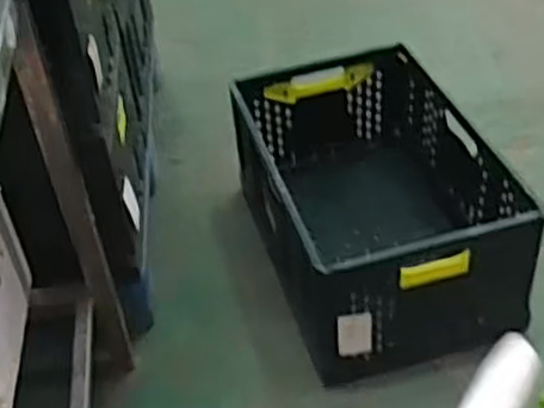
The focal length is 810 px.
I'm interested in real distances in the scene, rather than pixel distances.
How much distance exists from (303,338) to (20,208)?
0.555 m

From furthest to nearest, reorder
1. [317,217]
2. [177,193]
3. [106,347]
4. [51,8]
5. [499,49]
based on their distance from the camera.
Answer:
[499,49] > [177,193] > [317,217] > [106,347] > [51,8]

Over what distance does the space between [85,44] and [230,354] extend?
64.2 cm

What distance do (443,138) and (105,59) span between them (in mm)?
695

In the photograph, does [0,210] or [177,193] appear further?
[177,193]

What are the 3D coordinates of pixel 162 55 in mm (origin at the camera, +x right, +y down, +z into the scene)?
(-317, -432, 2336)

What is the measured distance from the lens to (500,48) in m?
2.215

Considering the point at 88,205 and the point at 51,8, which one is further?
the point at 88,205

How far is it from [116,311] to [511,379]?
1.226m

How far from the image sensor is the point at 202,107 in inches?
82.63

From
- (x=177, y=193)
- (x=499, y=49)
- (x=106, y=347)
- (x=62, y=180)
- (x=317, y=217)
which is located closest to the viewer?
(x=62, y=180)

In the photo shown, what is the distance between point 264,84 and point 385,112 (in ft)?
1.005

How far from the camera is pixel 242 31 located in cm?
245.3

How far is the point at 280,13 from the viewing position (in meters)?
2.509

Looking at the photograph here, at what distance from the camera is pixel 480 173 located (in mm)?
1505

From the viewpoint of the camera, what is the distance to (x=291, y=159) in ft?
6.033

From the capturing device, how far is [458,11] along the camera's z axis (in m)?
2.353

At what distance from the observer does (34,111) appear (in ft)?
3.674

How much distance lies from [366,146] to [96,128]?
80.7 centimetres

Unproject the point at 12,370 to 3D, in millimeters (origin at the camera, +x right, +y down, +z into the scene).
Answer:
(-393, 252, 1205)

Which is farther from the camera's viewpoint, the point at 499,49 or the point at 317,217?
the point at 499,49

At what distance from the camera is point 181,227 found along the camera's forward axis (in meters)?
1.791

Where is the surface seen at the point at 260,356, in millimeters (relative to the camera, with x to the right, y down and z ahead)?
(-21, 281, 1493)
